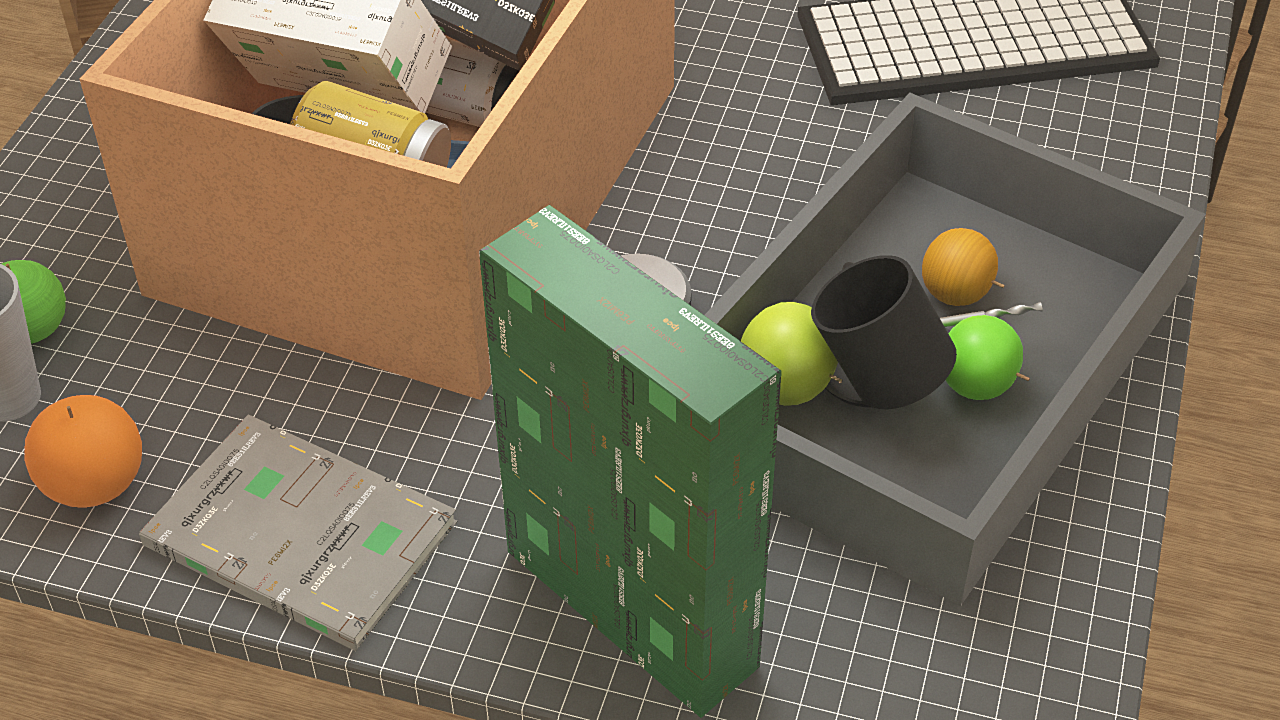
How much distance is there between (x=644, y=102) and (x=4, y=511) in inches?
24.39

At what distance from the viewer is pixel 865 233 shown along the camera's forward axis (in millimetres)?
1543

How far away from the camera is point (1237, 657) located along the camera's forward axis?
226.4 cm

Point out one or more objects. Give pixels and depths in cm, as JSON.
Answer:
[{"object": "book", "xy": [300, 530], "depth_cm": 132.6}, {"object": "mug", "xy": [889, 343], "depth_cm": 130.5}]

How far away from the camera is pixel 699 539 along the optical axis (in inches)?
43.32

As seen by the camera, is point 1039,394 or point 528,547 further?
point 1039,394

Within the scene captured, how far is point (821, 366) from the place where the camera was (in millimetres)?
1356

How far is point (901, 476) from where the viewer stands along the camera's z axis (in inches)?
53.94

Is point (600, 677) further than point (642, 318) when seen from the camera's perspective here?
Yes

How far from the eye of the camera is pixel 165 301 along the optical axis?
1.497 m

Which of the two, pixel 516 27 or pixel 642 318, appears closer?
pixel 642 318

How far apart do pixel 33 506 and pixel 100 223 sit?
0.297 m

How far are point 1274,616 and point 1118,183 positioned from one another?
1.025m

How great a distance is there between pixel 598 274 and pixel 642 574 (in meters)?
0.206

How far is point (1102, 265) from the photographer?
151.6cm

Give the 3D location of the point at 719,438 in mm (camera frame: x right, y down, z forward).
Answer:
(44, 43, 1034)

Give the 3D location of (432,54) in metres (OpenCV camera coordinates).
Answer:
(-0.162, -0.238, 1.468)

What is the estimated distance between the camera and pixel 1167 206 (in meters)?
1.457
